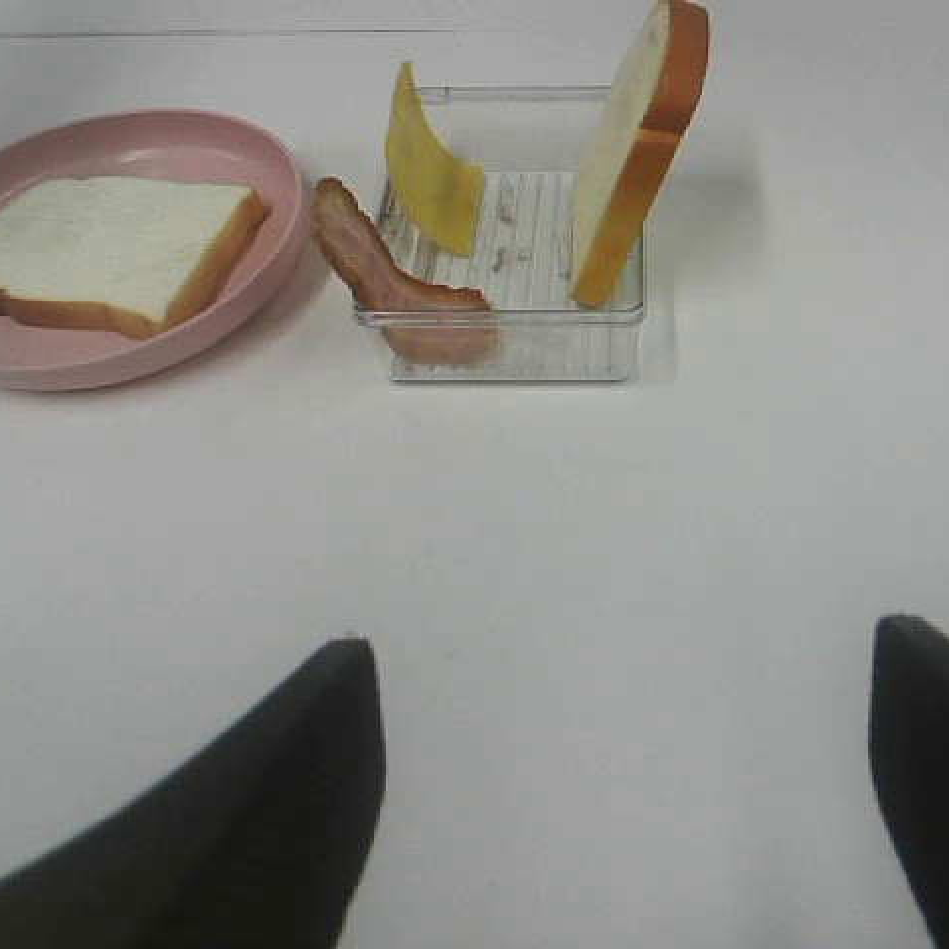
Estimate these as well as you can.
<question>What planar move lines the claw up with the crust at (679, 87), no forward motion?
(1) 3.3cm to the left and 6.2cm up
(2) 3.3cm to the left and 6.2cm down
(3) 3.3cm to the right and 6.2cm down
(4) 3.3cm to the right and 6.2cm up</question>
<answer>4</answer>
<question>How far forward along the approach axis does the crust at (679, 87) sit relative to the gripper's fingertips?
(1) 17.8cm
(2) 31.9cm</question>
<answer>2</answer>
